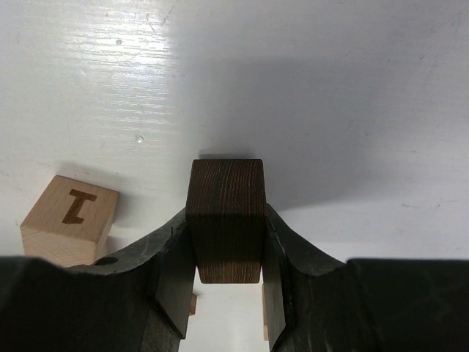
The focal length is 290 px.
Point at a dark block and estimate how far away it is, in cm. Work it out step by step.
Location: (227, 207)
Endpoints: (187, 221), (265, 221)
Span in the image = 265 − 187 = 78 px
Real span ≈ 3.0 cm
Distance from the camera = focal length × real span / span in the image = 290 × 3.0 / 78 = 11.2 cm
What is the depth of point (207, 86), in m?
0.104
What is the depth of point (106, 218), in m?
0.132
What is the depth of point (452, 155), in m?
0.125
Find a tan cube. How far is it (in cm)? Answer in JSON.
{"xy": [66, 227], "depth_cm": 12.2}
